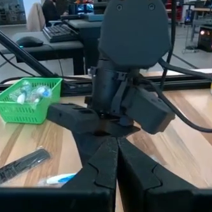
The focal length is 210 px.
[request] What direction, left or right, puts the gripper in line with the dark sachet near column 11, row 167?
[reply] left
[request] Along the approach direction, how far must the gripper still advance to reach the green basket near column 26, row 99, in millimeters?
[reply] 302 mm
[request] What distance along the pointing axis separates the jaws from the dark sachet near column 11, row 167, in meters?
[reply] 0.183 m
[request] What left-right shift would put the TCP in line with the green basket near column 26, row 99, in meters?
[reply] left: 0.153 m
